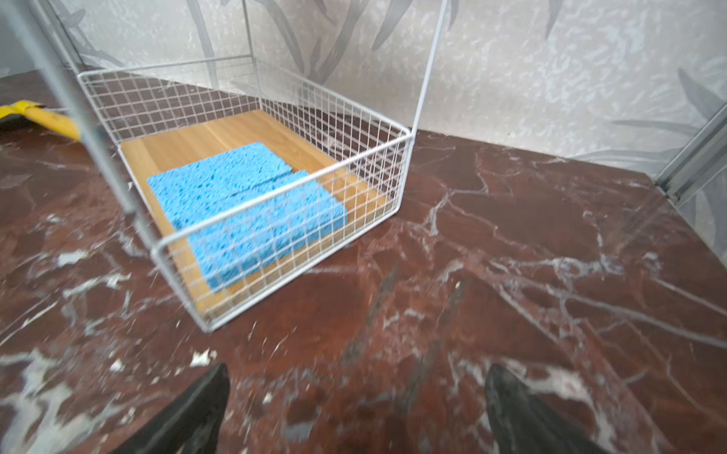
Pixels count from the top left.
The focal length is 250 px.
[request] Give me the range from the camera to pixel (63, 220). Report lengths in centimeters. Roughly is fine. Say it as you would aloud.
[reply] twenty-five centimetres
[request] Next, the distance between pixel (292, 309) and pixel (527, 83). Report lengths in centimeters. Roughly is fine. Say it as you would aloud.
[reply] forty-four centimetres
[request] Does pixel (292, 309) sit beyond the 10 centimetres mark from the camera?
[reply] yep
[request] How big is the depth gap between pixel (626, 186) and pixel (122, 339) (centimeters)? Roughly is fine. Say it as you would aloud.
[reply] sixteen centimetres
